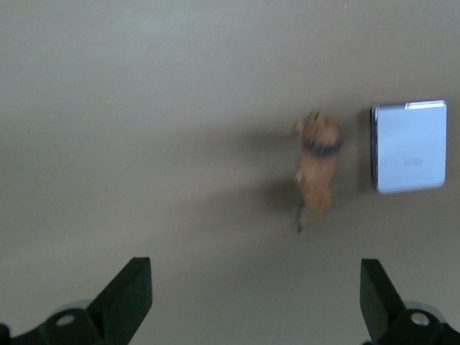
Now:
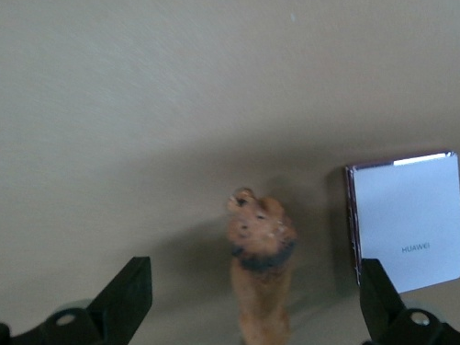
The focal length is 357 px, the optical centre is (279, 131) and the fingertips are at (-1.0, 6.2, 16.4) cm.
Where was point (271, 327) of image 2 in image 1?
[323, 193]
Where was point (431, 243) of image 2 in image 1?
[424, 161]
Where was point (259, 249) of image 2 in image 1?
[324, 143]
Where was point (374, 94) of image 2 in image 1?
[395, 60]
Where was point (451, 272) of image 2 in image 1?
[435, 182]
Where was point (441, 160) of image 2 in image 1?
[435, 108]
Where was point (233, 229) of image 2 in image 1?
[310, 132]
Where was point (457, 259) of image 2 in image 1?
[440, 174]
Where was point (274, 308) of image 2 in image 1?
[326, 181]
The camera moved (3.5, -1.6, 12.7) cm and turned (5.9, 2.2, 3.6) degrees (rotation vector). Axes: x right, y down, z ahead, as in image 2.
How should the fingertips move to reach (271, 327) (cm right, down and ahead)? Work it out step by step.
Match in image 1: (323, 193)
Lens distortion: small
Corrected for the turn = (323, 193) rotated by (-5.9, -2.2, -3.6) degrees = (315, 229)
Disparity in y = 229 - 327 = -98 px
Pixels from centre = 229 - 131 = 98 px
Depth = (focal length * move down - pixels from centre * move ahead) / disparity = (357 * (-1.6) - 98 * 12.7) / (-98) = (-571.2 - 1244.6) / (-98) = -1815.8 / (-98) = 18.5 cm
Right of the camera = (x - centre x) * depth / focal length = (271 - 279) * 18.5 / 357 = -0.4 cm
Down from the camera = (y - centre y) * depth / focal length = (327 - 131) * 18.5 / 357 = 10.2 cm
From the fingertips = (right, down, depth) - fingertips = (-0.4, 10.2, 18.5) - (-1.0, 6.2, 16.4) = (0.6, 4.0, 2.1) cm
If I closed now, would that point be between the fingertips? no
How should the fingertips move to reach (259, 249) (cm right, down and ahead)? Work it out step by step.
Match in image 1: (324, 143)
Lens distortion: small
Corrected for the turn = (324, 143) rotated by (-5.9, -2.2, -3.6) degrees = (312, 177)
Disparity in y = 177 - 249 = -72 px
Pixels from centre = 177 - 131 = 46 px
Depth = (focal length * move down - pixels from centre * move ahead) / disparity = (357 * (-1.6) - 46 * 12.7) / (-72) = (-571.2 - 584.2) / (-72) = -1155.4 / (-72) = 16.0 cm
Right of the camera = (x - centre x) * depth / focal length = (259 - 279) * 16.0 / 357 = -0.9 cm
Down from the camera = (y - centre y) * depth / focal length = (249 - 131) * 16.0 / 357 = 5.3 cm
From the fingertips = (right, down, depth) - fingertips = (-0.9, 5.3, 16.0) - (-1.0, 6.2, 16.4) = (0.1, -0.9, -0.4) cm
If I closed now, would that point be between the fingertips? yes
